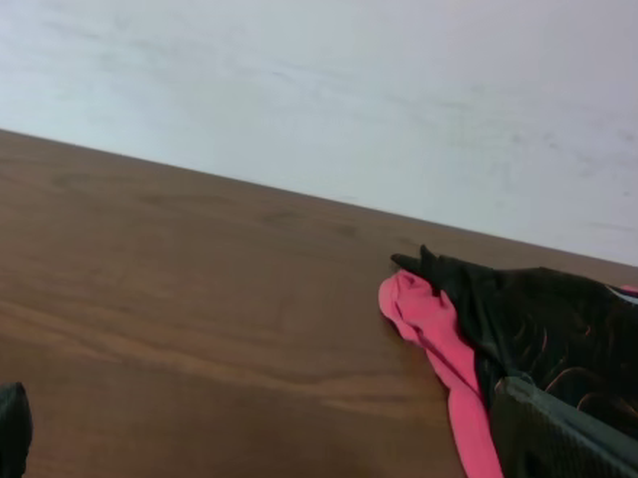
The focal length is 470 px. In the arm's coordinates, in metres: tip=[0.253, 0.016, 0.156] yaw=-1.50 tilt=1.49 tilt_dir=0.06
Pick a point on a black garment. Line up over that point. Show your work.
Black garment: at (566, 333)
Going straight down, the gripper lands: below the picture
Offset right in the picture ≈ 0.279 m
Offset up in the picture ≈ 0.238 m
Picture right, in the arm's axes = (cos(yaw), sin(yaw)) = (cos(-1.50), sin(-1.50)) = (0.071, -0.997)
Picture up, in the arm's axes = (-sin(yaw), cos(yaw)) = (0.997, 0.071)
Move = offset right × picture right + offset up × picture up = 0.279 × (0.071, -0.997) + 0.238 × (0.997, 0.071) = (0.257, -0.261) m
Target = tip + move = (0.253, 0.016) + (0.257, -0.261) = (0.510, -0.245) m
Distance to move = √(0.257² + (-0.261)²) = 0.366 m
Lined up to begin with (within 0.02 m)? 0.366 ≥ 0.02, so no
